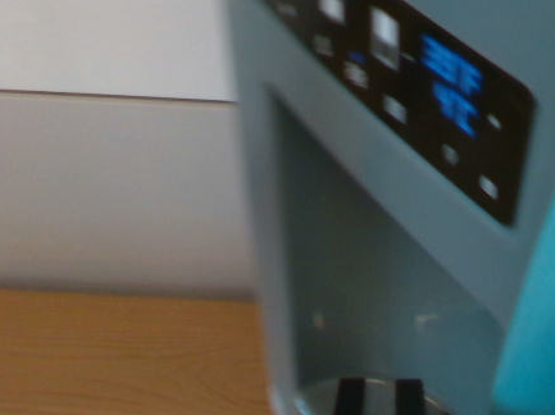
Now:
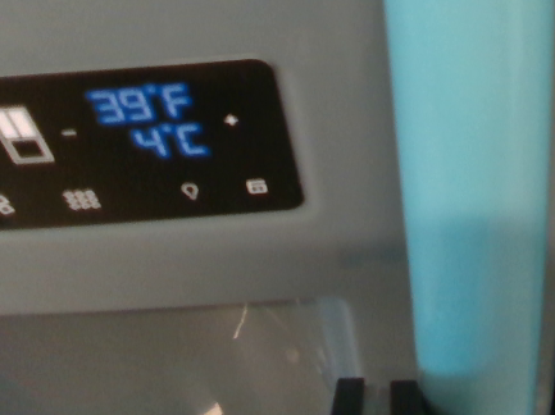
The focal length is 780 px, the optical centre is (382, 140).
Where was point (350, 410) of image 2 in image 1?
on the gripper
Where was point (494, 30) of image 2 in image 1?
out of view
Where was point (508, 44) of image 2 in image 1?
out of view
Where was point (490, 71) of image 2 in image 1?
out of view
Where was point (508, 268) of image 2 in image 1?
out of view
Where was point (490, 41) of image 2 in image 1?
out of view
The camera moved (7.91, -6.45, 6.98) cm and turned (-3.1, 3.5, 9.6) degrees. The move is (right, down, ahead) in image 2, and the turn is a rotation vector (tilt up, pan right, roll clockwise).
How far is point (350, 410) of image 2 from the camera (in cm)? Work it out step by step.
In image 1: it moves with the camera, so can't triangulate
Depth ≈ 13.1 cm
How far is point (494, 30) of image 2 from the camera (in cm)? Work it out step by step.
In image 1: out of view, so can't triangulate
Depth ≈ 10.2 cm
